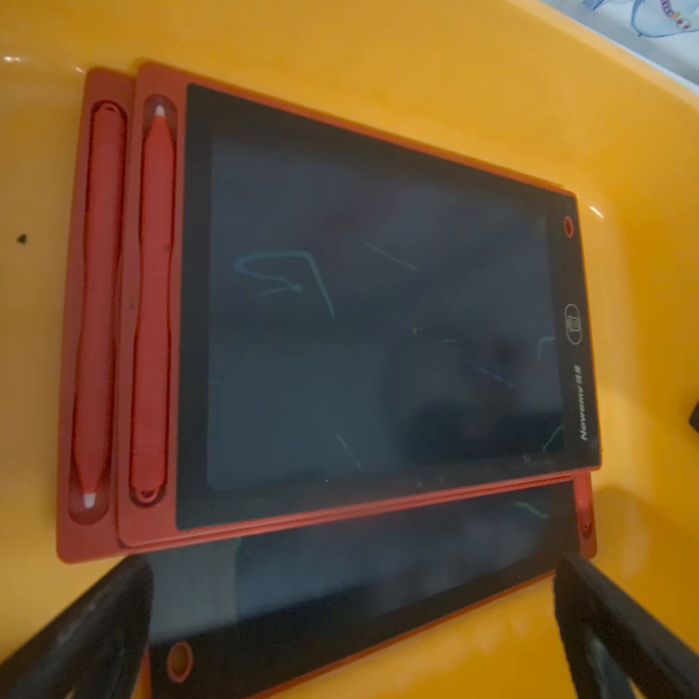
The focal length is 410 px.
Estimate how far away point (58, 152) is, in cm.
12.5
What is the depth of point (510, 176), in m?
0.212
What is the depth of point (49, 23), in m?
0.124
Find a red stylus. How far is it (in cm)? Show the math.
Position in the image: (107, 135)
Edges: (88, 508), (109, 102)
Apparent size = √((109 − 88)² + (508 − 102)²) = 407 px
Actual size ≈ 11.7 cm
Distance = focal length × actual size / apparent size = 410 × 11.7 / 407 = 11.8 cm
